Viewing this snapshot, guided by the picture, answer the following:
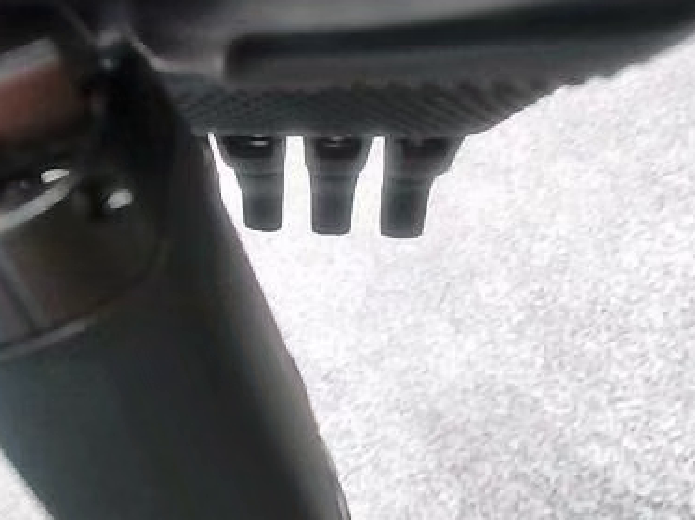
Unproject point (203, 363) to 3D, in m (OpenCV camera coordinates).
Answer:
(-0.016, 0.011, 0.059)

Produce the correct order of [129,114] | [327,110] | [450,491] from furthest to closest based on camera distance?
[450,491]
[327,110]
[129,114]

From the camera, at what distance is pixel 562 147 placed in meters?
0.533

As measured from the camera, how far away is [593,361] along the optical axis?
428 millimetres

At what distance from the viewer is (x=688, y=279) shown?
0.433 metres

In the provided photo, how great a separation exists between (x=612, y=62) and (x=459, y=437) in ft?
1.352

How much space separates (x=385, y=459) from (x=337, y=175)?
35.5 centimetres

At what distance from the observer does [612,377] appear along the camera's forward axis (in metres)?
0.417

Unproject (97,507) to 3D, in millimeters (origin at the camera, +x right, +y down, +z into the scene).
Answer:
(-27, 27, 59)

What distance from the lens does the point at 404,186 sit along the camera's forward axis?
0.183 meters

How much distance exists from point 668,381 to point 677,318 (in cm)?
4.8

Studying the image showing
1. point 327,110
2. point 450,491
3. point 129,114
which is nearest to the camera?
point 129,114

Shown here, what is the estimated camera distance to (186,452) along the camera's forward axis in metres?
0.060

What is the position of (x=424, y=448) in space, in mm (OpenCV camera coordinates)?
(60, 148, 447)

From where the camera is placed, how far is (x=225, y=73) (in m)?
0.058

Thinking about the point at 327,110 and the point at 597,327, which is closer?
the point at 327,110

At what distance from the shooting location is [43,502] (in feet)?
0.196

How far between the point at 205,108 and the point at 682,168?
494 mm

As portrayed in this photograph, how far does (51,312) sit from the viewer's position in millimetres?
47

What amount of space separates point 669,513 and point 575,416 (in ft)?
0.250

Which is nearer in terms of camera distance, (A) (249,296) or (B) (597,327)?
(A) (249,296)

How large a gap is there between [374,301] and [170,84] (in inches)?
18.75

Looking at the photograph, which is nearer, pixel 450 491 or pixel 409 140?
pixel 409 140
